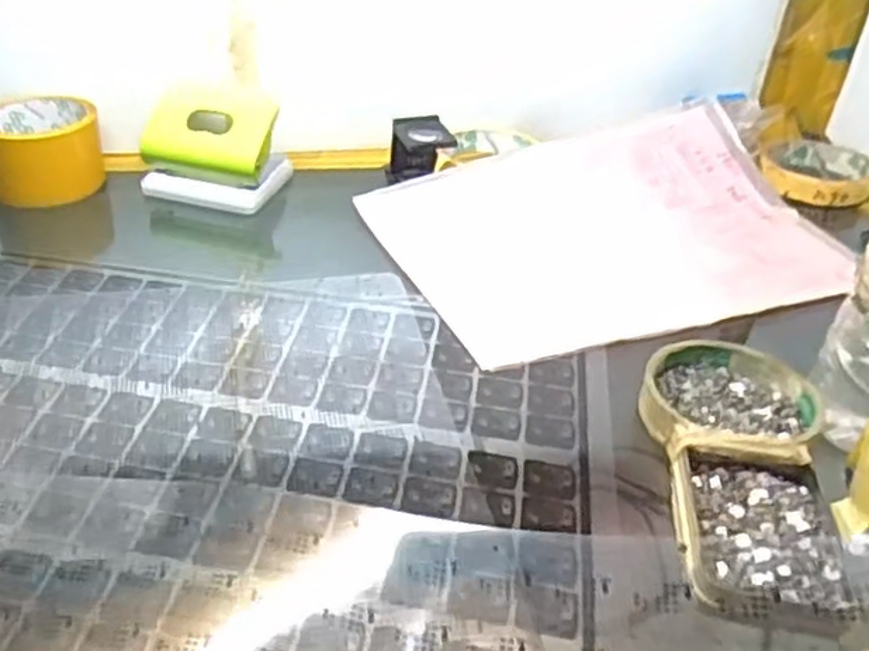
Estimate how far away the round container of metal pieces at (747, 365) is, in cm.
42.9
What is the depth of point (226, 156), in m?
0.61
